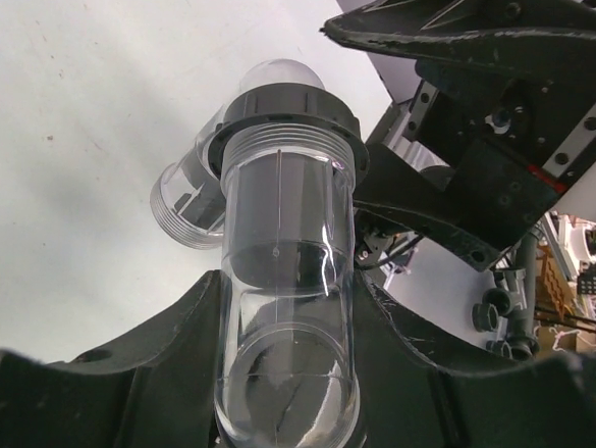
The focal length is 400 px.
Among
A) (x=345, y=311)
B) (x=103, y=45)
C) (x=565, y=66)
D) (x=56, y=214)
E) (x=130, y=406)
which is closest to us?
(x=130, y=406)

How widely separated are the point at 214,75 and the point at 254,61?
72 millimetres

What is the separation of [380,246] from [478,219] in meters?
0.360

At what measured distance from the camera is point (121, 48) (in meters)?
0.374

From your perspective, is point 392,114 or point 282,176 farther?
point 392,114

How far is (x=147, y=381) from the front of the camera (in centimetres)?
6.3

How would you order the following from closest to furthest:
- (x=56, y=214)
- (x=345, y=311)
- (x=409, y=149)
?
(x=345, y=311)
(x=56, y=214)
(x=409, y=149)

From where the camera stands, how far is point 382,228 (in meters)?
0.581

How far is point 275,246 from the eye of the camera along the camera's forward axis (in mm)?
128

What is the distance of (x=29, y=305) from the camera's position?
0.918ft

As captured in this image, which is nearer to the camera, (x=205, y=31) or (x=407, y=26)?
(x=407, y=26)

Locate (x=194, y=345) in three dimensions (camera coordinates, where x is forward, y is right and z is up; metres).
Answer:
(0.091, -0.024, -0.028)

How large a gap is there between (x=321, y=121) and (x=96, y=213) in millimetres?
255

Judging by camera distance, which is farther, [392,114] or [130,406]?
[392,114]

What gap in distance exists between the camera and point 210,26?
0.458 m

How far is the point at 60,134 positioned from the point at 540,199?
344 millimetres

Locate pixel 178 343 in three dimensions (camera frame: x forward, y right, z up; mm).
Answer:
(83, -25, -25)

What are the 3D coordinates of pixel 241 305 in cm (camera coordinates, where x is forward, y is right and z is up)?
(12.3, -1.7, -2.5)

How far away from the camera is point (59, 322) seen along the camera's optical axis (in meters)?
0.291

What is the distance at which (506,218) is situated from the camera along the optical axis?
0.215 metres

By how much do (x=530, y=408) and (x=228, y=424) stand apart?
90mm

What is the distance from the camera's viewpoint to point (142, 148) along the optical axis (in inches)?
14.57

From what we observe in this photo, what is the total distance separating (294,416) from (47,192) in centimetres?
28.8
